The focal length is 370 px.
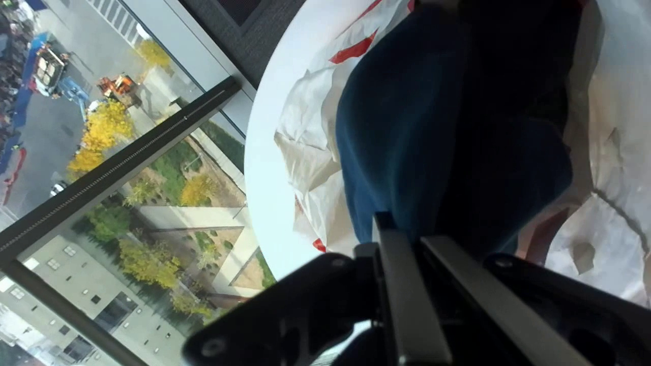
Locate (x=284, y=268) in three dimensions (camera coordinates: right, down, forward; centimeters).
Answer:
(-8.1, 15.6, 69.5)

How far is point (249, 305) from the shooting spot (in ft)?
0.316

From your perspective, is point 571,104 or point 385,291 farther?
point 571,104

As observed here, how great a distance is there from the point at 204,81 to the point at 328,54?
1.341 m

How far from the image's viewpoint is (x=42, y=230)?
34.28 inches

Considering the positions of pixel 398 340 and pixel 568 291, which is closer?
pixel 398 340

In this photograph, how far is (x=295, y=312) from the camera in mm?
95

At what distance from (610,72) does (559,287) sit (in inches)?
7.74

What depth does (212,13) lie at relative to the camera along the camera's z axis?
4.505 feet

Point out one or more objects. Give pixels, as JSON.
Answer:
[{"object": "bag", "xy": [309, 131]}, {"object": "blue cloth", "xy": [396, 138]}]

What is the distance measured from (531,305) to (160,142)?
1.227 metres

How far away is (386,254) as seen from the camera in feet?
0.402

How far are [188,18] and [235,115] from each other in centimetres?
41.2

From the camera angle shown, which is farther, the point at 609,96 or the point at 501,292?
the point at 609,96

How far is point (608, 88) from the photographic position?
0.782ft

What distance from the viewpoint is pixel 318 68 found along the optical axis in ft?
1.264

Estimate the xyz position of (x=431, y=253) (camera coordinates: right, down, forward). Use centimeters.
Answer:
(3.6, 2.4, 13.1)

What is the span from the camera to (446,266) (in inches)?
4.63
